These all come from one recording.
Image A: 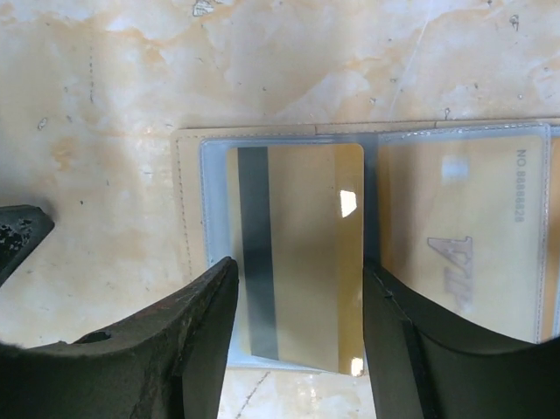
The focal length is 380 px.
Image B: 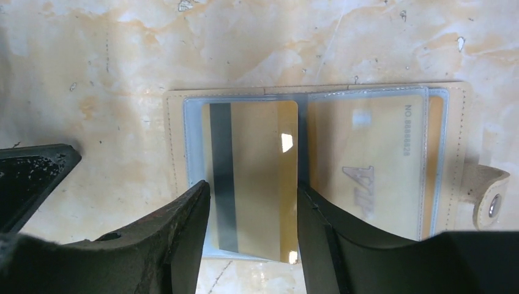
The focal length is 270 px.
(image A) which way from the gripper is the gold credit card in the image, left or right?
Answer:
Right
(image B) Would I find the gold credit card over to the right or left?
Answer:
Right
